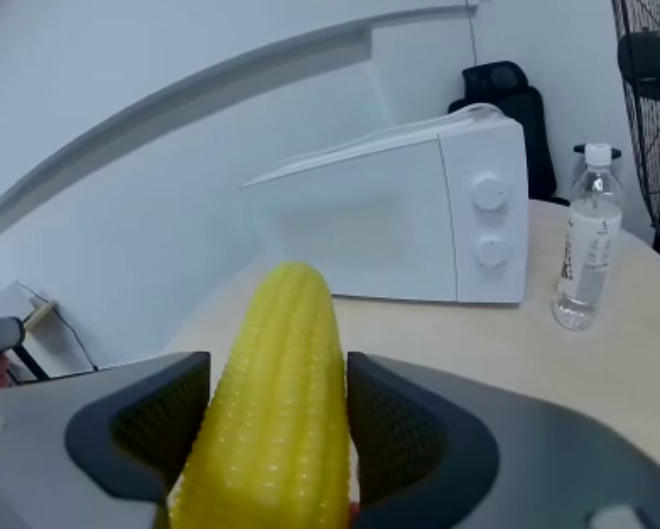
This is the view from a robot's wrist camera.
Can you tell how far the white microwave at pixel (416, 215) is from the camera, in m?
0.337 m
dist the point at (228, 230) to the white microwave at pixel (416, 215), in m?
1.114 m
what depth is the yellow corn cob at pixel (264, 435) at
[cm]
6.3 cm
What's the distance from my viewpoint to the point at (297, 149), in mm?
1160 mm
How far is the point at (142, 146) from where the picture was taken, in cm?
96.2 cm
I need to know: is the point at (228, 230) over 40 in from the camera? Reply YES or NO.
YES
